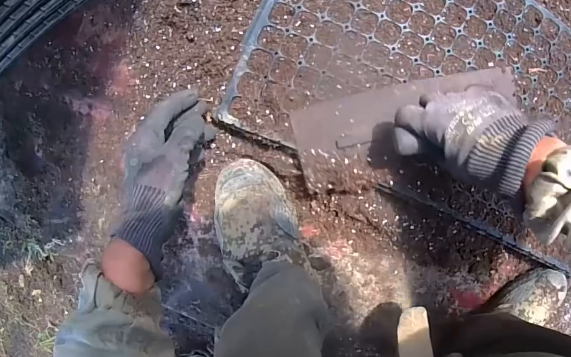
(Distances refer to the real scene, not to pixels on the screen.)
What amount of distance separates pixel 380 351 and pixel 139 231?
1.258ft

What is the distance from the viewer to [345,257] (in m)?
0.472

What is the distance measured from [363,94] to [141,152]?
0.709 feet

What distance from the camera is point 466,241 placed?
42.2 cm

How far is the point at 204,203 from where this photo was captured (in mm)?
470

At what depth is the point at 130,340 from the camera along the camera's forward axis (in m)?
0.286

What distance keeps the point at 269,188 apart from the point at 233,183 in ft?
0.132

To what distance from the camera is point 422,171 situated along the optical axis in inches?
15.13

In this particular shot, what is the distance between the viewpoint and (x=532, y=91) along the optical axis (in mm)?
349

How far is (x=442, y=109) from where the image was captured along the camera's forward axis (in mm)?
294

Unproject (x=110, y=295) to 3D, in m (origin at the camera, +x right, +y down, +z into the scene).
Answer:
(-0.145, 0.083, 0.274)

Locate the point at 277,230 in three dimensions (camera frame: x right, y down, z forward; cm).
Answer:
(-0.9, 5.6, 41.9)

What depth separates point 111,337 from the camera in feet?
0.890

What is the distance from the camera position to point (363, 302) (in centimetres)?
48.7

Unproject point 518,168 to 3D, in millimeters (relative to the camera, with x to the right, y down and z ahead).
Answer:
(163, -13, 237)

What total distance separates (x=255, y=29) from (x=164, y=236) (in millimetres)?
213
